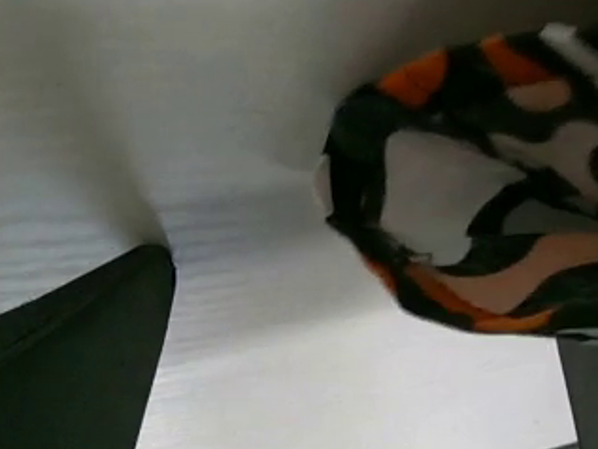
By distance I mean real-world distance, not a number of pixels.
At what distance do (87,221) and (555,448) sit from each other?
27.7cm

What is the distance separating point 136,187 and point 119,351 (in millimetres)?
29

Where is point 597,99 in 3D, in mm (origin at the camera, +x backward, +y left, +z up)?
(-87, -37, 15)

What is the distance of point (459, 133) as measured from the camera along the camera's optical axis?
0.11m

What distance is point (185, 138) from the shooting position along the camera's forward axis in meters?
0.13

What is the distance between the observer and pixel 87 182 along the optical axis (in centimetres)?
13.3

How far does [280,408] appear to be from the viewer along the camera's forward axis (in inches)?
8.75

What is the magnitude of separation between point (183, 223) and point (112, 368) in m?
0.04

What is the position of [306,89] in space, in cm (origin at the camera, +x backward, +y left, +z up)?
(-13.0, -0.1, 2.4)

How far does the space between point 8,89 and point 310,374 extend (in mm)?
123

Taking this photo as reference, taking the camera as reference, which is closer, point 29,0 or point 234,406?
point 29,0

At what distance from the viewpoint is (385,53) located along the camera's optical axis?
128 mm

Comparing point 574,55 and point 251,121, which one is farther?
point 251,121

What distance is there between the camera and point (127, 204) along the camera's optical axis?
0.460ft

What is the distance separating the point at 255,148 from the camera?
0.14 meters

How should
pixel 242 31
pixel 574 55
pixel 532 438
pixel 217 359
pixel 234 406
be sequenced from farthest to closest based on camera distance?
pixel 532 438 > pixel 234 406 > pixel 217 359 > pixel 242 31 > pixel 574 55

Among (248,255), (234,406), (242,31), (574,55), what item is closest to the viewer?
(574,55)

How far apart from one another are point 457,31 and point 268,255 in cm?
6.4

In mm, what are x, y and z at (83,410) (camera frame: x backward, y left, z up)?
(-113, 31, -27)

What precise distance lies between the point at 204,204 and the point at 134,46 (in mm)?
39

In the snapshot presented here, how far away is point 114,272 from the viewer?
13.0 centimetres

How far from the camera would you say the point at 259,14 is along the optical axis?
115 millimetres

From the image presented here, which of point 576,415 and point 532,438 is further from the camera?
point 532,438
